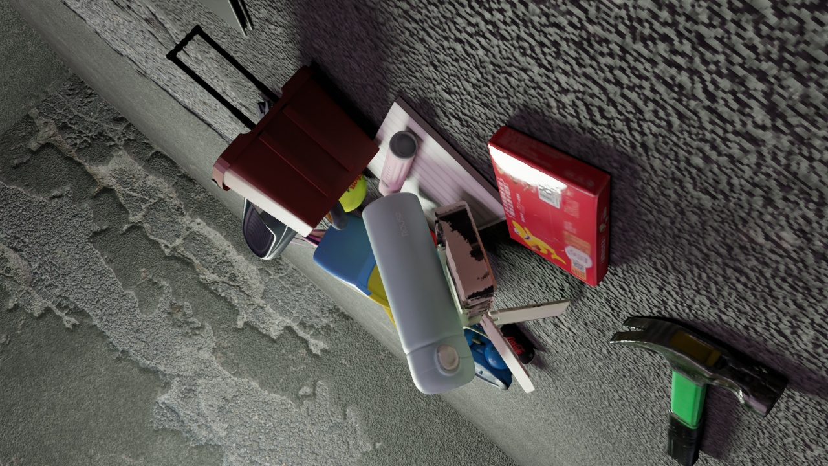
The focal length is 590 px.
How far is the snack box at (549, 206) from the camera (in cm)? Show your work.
Opposite edges: (502, 126), (596, 284)
True span across the line of sight: about 14.0 cm
Apparent span = sqrt((596 - 502)^2 + (284 - 126)^2) = 184 px
Depth = focal length * true span / apparent span = 590 * 14.0 / 184 = 44.9 cm
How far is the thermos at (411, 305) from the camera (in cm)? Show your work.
Opposite edges: (388, 195), (449, 390)
True span across the line of sight: about 21.3 cm
Apparent span = sqrt((449 - 388)^2 + (390 - 195)^2) = 204 px
Depth = focal length * true span / apparent span = 590 * 21.3 / 204 = 61.6 cm
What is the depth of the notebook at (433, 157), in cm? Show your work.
Opposite edges: (388, 110), (503, 221)
True span across the line of sight: about 16.5 cm
Apparent span = sqrt((503 - 388)^2 + (221 - 110)^2) = 160 px
Depth = focal length * true span / apparent span = 590 * 16.5 / 160 = 60.8 cm
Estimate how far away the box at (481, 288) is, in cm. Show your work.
Opposite edges: (439, 208), (529, 392)
True span across the line of sight: about 20.1 cm
Apparent span = sqrt((529 - 439)^2 + (392 - 208)^2) = 205 px
Depth = focal length * true span / apparent span = 590 * 20.1 / 205 = 57.8 cm
